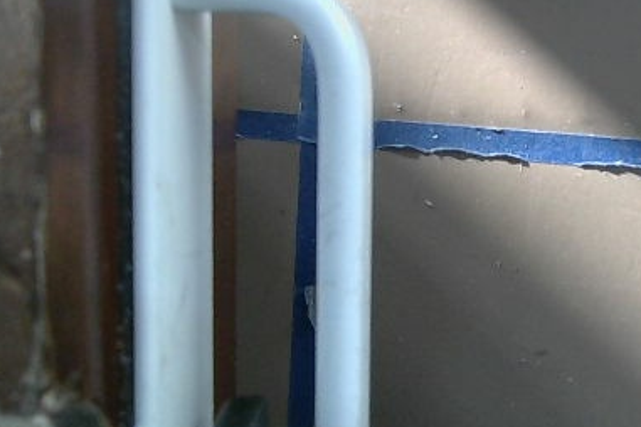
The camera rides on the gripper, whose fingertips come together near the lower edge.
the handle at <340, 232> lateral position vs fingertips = 2.5 cm to the left
